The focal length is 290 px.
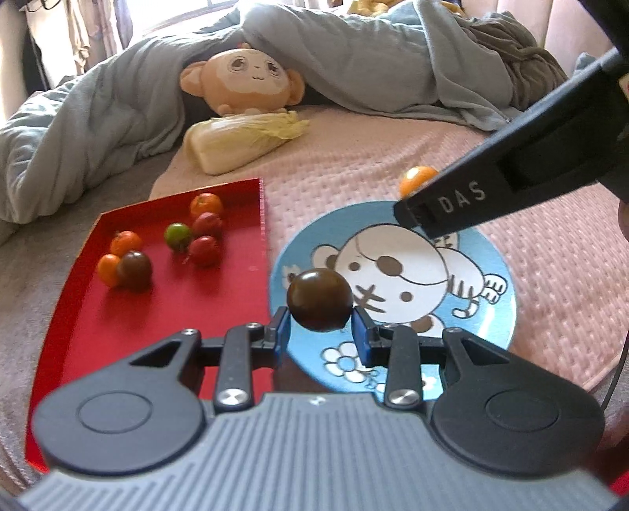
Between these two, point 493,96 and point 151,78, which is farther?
point 493,96

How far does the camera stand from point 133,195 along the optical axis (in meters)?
0.412

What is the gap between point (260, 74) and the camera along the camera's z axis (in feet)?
1.486

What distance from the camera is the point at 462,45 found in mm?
454

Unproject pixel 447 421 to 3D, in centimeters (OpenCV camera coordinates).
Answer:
(2.7, 3.8, 4.9)

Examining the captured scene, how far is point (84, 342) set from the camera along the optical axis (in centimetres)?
21.5

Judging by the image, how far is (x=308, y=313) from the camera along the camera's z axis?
14.5 cm

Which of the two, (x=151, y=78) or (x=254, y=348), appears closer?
(x=254, y=348)

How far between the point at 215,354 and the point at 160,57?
603mm

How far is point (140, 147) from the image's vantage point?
0.497 metres

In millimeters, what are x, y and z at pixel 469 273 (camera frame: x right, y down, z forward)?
(140, 29, 245)

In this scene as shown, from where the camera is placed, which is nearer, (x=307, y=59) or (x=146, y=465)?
(x=146, y=465)

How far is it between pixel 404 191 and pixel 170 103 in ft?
1.677

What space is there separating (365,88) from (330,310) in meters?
0.500

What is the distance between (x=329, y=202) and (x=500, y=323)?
0.749 feet

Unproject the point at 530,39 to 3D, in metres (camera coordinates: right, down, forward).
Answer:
(0.566, -0.543, 0.478)

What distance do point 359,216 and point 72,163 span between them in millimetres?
508

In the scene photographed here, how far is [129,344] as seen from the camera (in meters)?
0.217

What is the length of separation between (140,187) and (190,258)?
0.856 feet

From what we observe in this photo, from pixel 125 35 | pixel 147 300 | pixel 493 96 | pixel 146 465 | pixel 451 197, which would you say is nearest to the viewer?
pixel 146 465

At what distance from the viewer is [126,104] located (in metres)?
0.473

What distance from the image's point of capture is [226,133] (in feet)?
1.261

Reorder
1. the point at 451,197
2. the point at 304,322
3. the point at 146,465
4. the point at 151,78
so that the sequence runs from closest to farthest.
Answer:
the point at 146,465, the point at 451,197, the point at 304,322, the point at 151,78
